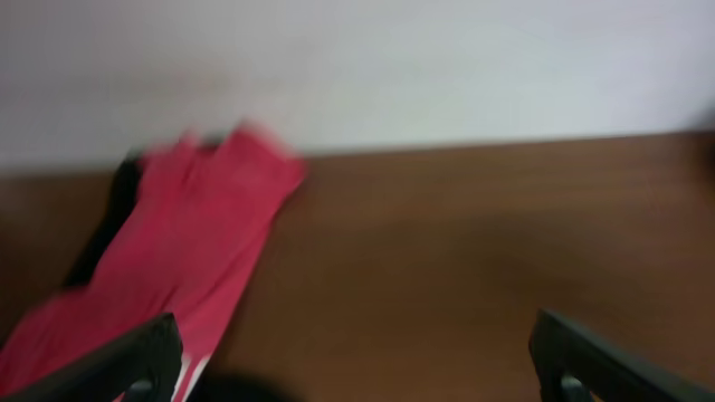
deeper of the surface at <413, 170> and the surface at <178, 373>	The surface at <413, 170>
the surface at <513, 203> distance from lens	50.4 centimeters
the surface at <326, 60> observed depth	47.5 centimeters
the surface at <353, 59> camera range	47.6 centimeters
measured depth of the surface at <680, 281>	41.7 centimeters
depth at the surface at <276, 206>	50.2 centimeters
